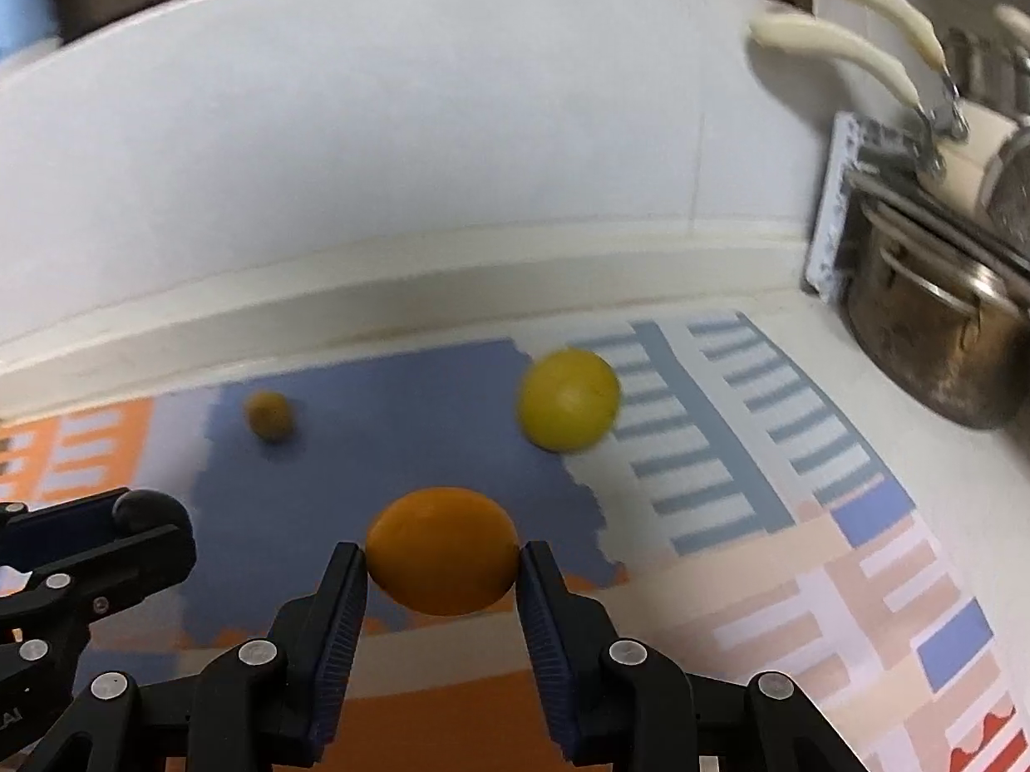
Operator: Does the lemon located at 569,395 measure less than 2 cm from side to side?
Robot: No.
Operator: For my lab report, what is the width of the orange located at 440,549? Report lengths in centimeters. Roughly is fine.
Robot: 4 cm.
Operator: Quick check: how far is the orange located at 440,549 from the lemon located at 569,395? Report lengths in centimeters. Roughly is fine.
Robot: 13 cm.
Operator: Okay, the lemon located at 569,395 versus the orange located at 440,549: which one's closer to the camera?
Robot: The orange.
